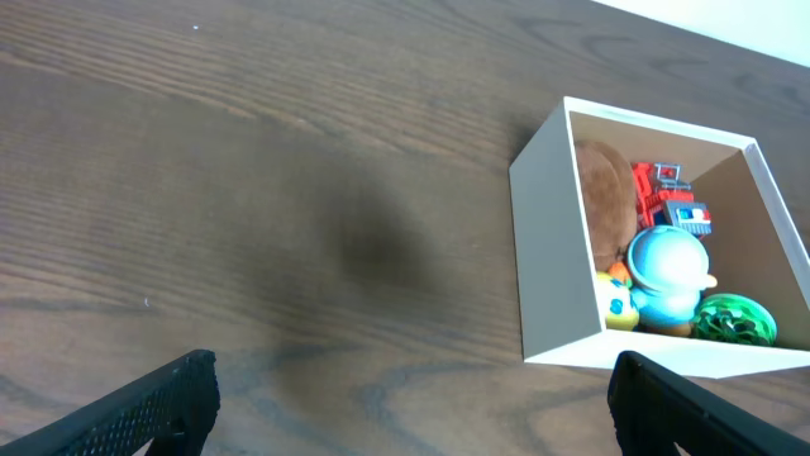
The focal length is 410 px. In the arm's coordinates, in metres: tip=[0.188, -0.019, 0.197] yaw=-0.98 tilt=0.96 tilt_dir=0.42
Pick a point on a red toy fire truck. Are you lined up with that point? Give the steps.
Red toy fire truck: at (667, 207)
Spot straight below the gripper: (333, 420)
Offset right in the image ~ 0.253 m
Offset up in the image ~ 0.162 m
Image right, in the arm's axes = (cos(yaw), sin(yaw)) = (cos(-0.98), sin(-0.98)) = (0.557, -0.830)
Image up, in the arm's axes = (-sin(yaw), cos(yaw)) = (0.830, 0.557)
Move = offset right * image right + offset up * image up = 0.253 * (0.557, -0.830) + 0.162 * (0.830, 0.557) = (0.275, -0.120) m
New position = tip + move = (0.188, -0.019) + (0.275, -0.120) = (0.463, -0.139) m
Length of the move = sqrt(0.275**2 + (-0.120)**2) = 0.300 m
Lined up (within 0.02 m)? 0.300 >= 0.02, so no
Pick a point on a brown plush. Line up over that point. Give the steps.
Brown plush: at (605, 171)
Spot straight below the gripper: (333, 420)
Offset right in the image ~ 0.181 m
Offset up in the image ~ 0.171 m
Image right, in the arm's axes = (cos(yaw), sin(yaw)) = (cos(-0.98), sin(-0.98)) = (0.557, -0.830)
Image up, in the arm's axes = (-sin(yaw), cos(yaw)) = (0.830, 0.557)
Move = offset right * image right + offset up * image up = 0.181 * (0.557, -0.830) + 0.171 * (0.830, 0.557) = (0.243, -0.055) m
New position = tip + move = (0.188, -0.019) + (0.243, -0.055) = (0.431, -0.074) m
Length of the move = sqrt(0.243**2 + (-0.055)**2) = 0.249 m
Lined up to begin with (within 0.02 m)? 0.249 >= 0.02, so no
